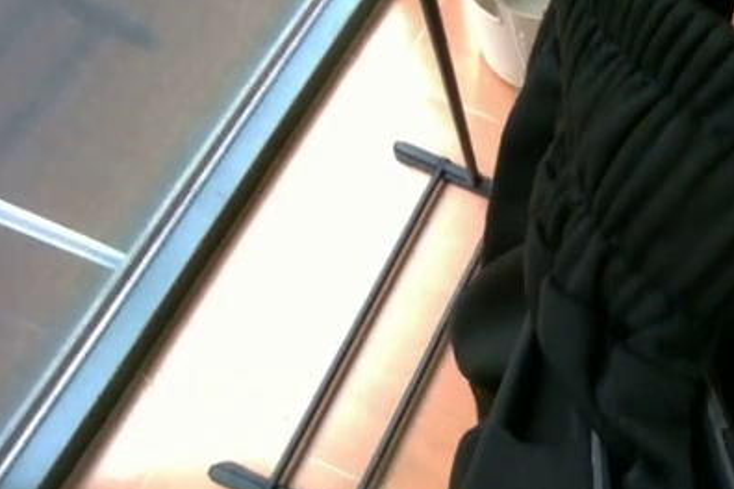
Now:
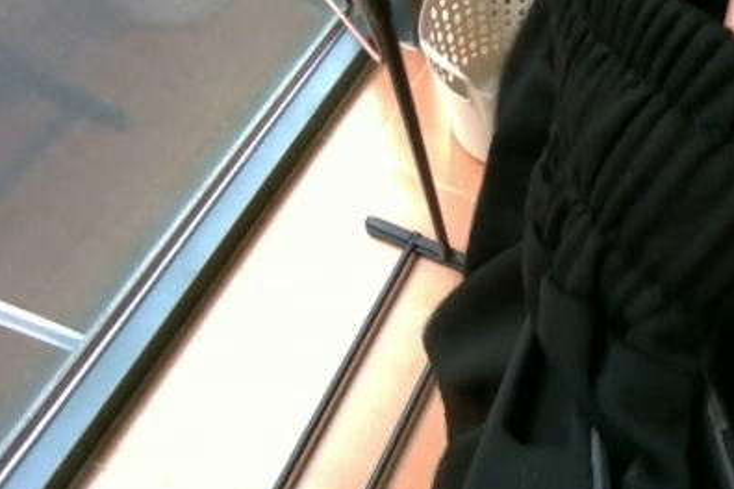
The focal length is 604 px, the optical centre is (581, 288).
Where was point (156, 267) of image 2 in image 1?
[190, 189]
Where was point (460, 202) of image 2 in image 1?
[489, 128]
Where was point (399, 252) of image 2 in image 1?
[428, 178]
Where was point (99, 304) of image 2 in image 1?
[138, 224]
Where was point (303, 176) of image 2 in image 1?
[331, 99]
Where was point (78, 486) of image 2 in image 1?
[129, 397]
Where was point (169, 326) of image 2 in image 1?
[205, 248]
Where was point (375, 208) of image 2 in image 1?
[403, 133]
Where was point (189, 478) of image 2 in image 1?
[231, 394]
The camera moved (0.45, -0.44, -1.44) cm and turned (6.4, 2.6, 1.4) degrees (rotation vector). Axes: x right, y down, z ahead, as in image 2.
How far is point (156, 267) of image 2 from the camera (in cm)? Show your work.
In image 1: (190, 189)
Lens distortion: small
With the camera's turn undone = (190, 189) rotated by (-6.4, -2.6, -1.4) degrees = (153, 265)
Parallax in x = 153 - 156 = -3 px, too small to triangulate
Depth ~ 129.0 cm
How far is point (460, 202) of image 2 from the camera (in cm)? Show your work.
In image 1: (489, 128)
Lens distortion: small
With the camera's turn undone = (489, 128) rotated by (-6.4, -2.6, -1.4) degrees = (460, 200)
Parallax in y = 200 - 202 = -2 px, too small to triangulate
Depth ~ 149.2 cm
